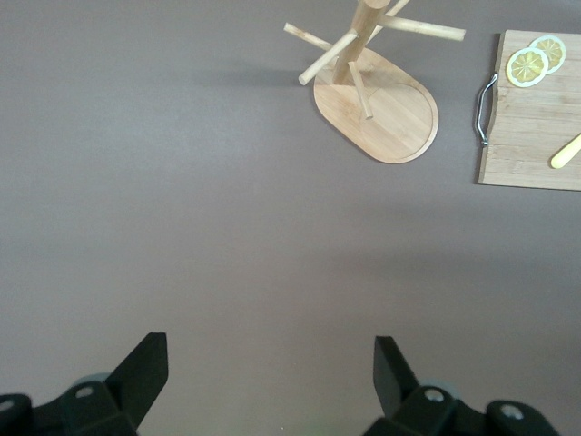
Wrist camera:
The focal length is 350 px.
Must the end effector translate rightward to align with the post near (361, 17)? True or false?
true

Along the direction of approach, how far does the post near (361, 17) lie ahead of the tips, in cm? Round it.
Around 17 cm to go.

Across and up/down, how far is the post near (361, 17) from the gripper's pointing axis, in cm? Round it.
Move the gripper 7 cm to the right and 23 cm up.

